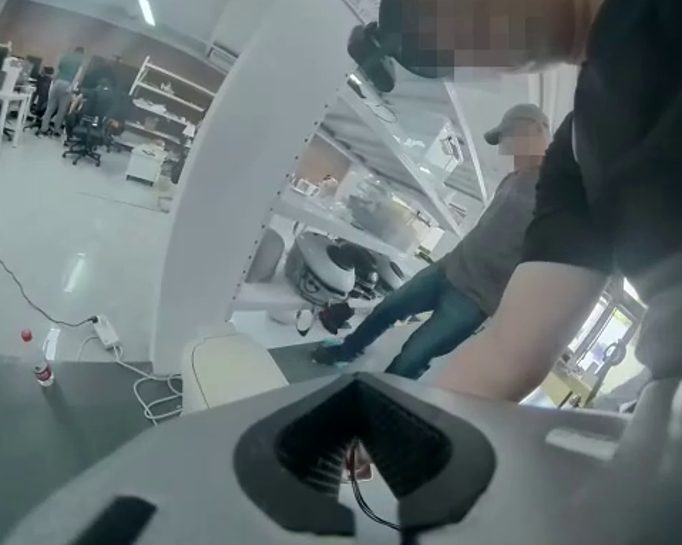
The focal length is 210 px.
In camera coordinates, the spot at pixel <202, 204> has a depth of 17.2 in.
In camera coordinates, the spot at pixel <163, 337> has a depth of 21.4 in.
In camera coordinates, the spot at pixel <248, 194> has a depth of 19.6 in.
In camera coordinates, the spot at pixel <474, 155> has a depth of 48.0 in.
